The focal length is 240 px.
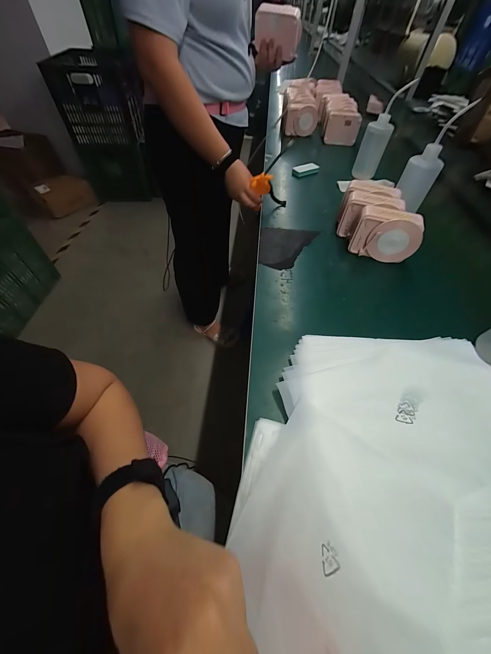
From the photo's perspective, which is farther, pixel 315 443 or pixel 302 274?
pixel 302 274

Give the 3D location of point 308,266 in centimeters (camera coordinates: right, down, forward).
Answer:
(14.3, -13.8, 55.1)

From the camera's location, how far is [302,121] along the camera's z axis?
3.290ft

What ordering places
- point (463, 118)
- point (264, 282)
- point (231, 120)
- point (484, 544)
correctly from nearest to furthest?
point (484, 544) < point (264, 282) < point (231, 120) < point (463, 118)

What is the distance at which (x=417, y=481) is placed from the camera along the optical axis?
0.287 metres

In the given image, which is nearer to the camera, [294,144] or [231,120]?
[231,120]

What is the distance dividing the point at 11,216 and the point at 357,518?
1694mm

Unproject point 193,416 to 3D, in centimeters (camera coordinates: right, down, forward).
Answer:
(-22.4, 38.1, 103.9)

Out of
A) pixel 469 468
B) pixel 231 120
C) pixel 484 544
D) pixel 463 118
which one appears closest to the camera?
pixel 484 544

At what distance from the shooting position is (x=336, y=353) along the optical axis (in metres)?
0.407

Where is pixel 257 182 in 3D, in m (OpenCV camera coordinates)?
(0.030, -0.369, 0.621)

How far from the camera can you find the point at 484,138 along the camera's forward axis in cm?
98.3

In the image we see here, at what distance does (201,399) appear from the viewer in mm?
1082

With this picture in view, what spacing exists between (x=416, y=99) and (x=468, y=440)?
2125mm

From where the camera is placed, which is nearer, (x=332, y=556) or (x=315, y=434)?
(x=332, y=556)

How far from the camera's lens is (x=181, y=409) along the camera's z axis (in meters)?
1.052

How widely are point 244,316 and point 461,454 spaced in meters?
1.195

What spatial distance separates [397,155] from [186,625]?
76.75 inches

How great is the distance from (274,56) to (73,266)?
153.4 cm

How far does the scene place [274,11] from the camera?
2.238 feet

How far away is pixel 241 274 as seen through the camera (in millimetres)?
1445

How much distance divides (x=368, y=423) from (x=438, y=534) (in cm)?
12.0

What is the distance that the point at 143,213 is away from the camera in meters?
1.869
